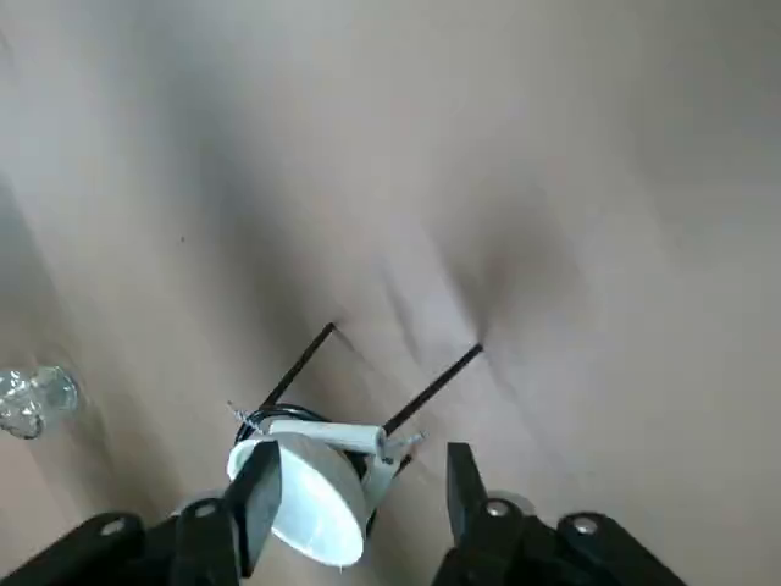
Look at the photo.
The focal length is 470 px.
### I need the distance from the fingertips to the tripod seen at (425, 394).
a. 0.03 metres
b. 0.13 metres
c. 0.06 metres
b

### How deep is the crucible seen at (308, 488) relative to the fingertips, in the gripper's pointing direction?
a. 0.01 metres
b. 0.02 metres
b

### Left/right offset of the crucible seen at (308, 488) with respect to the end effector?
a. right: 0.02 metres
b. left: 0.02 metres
b

